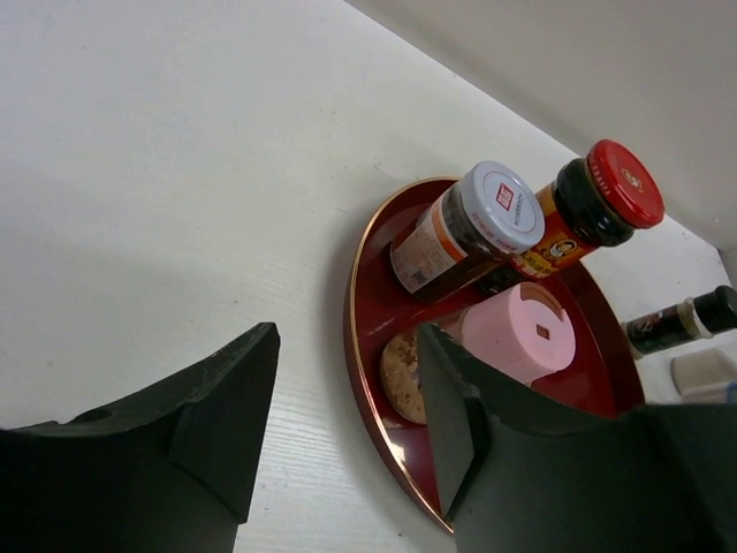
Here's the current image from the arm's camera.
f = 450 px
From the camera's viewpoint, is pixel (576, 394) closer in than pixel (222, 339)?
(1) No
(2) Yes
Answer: 1
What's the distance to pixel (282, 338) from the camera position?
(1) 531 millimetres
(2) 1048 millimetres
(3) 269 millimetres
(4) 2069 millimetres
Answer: 3
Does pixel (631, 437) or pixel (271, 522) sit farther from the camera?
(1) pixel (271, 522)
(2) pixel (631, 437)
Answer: 1
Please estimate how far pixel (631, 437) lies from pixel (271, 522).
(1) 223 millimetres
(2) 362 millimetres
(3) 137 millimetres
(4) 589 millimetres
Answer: 1
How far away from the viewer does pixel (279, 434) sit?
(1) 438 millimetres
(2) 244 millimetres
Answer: 2
